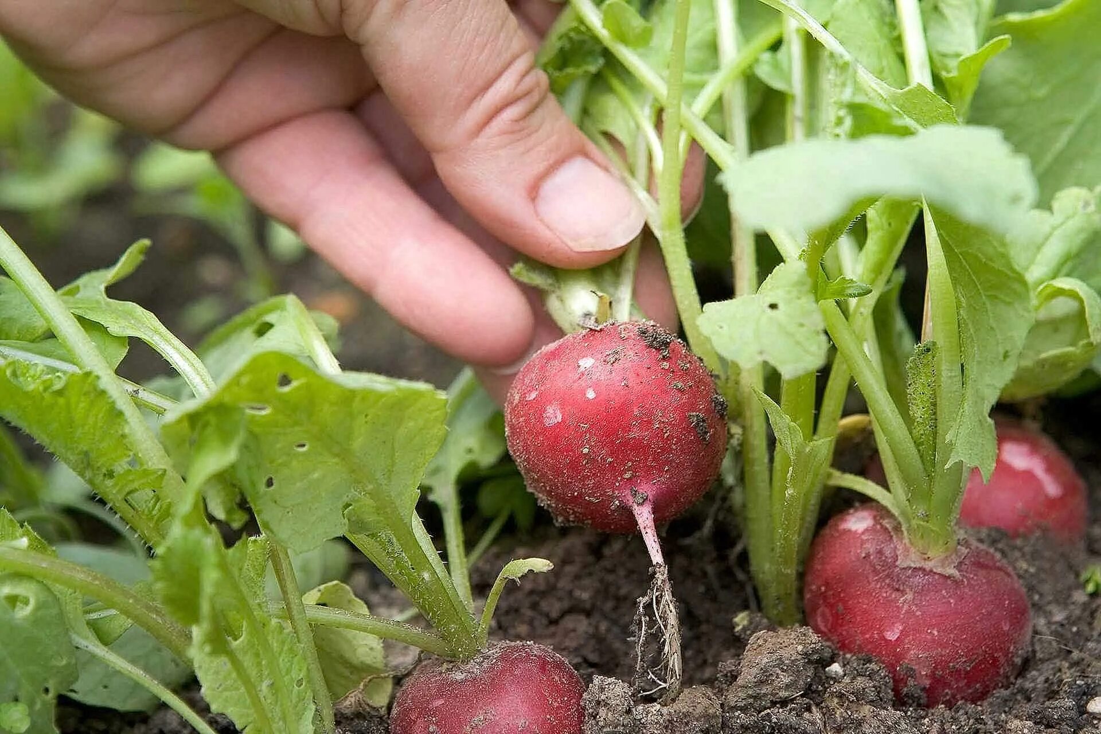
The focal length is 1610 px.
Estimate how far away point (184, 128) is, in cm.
36.9
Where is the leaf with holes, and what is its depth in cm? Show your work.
Location: (323, 445)
Endpoints: (166, 422), (428, 458)
Size in pixels = sqrt((428 - 166)^2 + (458 - 422)^2) = 264 px
True size: about 4.1 cm
Depth = focal length * true size / size in pixels = 1610 * 4.1 / 264 = 25.0 cm
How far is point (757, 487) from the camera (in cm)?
29.9
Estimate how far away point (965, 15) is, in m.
0.322
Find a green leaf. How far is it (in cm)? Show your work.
Location: (882, 172)
Endpoints: (726, 185), (1027, 172)
Size in pixels = sqrt((1027 - 726)^2 + (185 - 172)^2) = 301 px
True size: about 4.0 cm
Depth = focal length * true size / size in pixels = 1610 * 4.0 / 301 = 21.4 cm
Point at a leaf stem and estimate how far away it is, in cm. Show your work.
Location: (875, 393)
Endpoints: (825, 300), (922, 483)
Size in pixels = sqrt((922 - 825)^2 + (483 - 300)^2) = 207 px
True size: about 3.5 cm
Depth = focal length * true size / size in pixels = 1610 * 3.5 / 207 = 27.2 cm
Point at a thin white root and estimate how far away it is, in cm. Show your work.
Location: (668, 634)
Endpoints: (659, 563), (659, 699)
Size in pixels = 699 - 563 = 136 px
True size: about 2.3 cm
Depth = focal length * true size / size in pixels = 1610 * 2.3 / 136 = 27.2 cm
